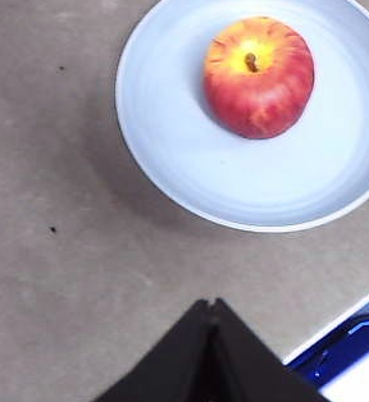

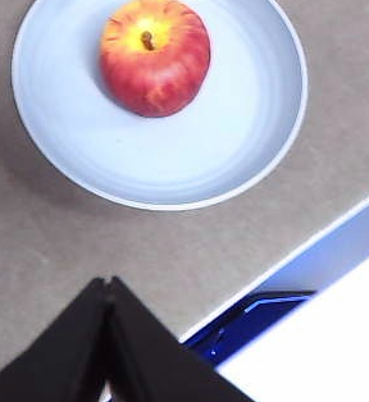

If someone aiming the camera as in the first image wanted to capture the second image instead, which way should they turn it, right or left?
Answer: right
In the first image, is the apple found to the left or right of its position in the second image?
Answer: right
